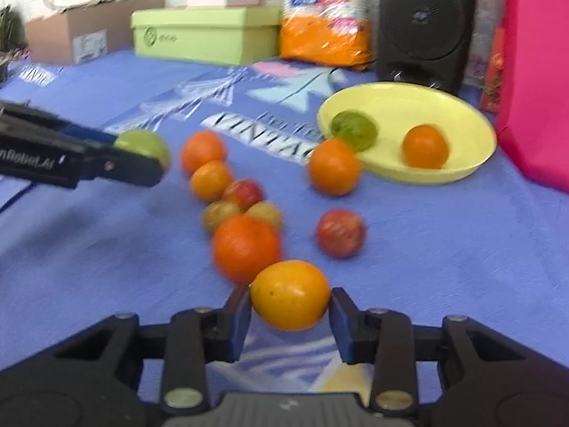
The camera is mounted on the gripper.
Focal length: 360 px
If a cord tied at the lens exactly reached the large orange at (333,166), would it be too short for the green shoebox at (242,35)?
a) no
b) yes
b)
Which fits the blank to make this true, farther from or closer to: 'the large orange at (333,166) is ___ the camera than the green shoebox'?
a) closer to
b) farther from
a)
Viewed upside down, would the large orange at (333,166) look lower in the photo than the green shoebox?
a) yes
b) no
b)
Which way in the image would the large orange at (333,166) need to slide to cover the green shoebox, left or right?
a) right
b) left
b)
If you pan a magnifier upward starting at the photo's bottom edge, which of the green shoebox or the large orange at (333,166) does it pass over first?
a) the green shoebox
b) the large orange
b)
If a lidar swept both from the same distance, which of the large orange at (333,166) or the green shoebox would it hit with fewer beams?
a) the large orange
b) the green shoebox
a)
